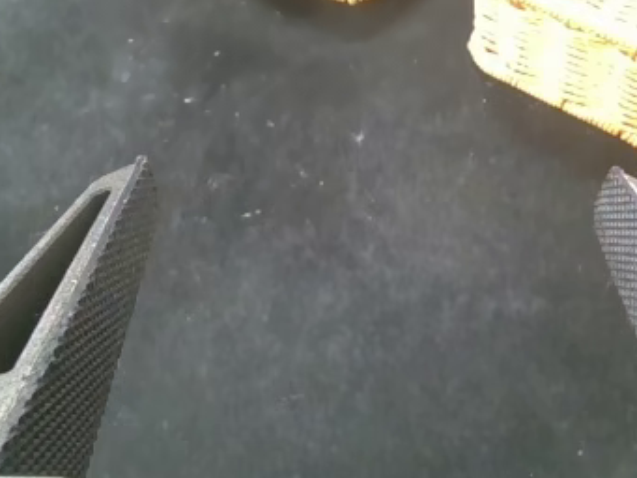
Work out how much farther point (219, 124) lies from the camera than point (178, 445) does. Use m.
approximately 0.077 meters
From point (10, 267), how far is point (346, 258) (m)?
approximately 0.199 meters
depth from camera for point (346, 258)
Use m.
approximately 0.302 meters
When you look at this photo, can you tell me which of the two, point (254, 49) or point (604, 6), is positioned farther away from the camera that took it?
point (254, 49)
how far away is point (477, 42) from the camera in this shot
Use m.
approximately 0.327 meters
